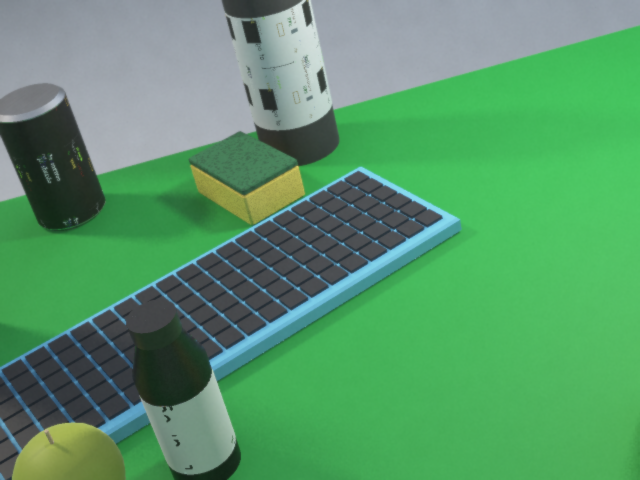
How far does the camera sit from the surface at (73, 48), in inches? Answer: It's about 117.5 inches away.
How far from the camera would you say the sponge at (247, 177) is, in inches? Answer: Estimated at 34.0 inches.
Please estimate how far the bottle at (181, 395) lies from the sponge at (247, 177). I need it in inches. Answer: Just about 12.2 inches.
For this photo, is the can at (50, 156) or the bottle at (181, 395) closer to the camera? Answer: I'd say the bottle.
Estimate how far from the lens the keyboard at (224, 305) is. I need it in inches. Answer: Somewhere near 29.8 inches.
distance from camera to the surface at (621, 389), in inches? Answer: Maybe 24.9 inches.
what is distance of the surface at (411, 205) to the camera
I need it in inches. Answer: Around 32.1 inches.
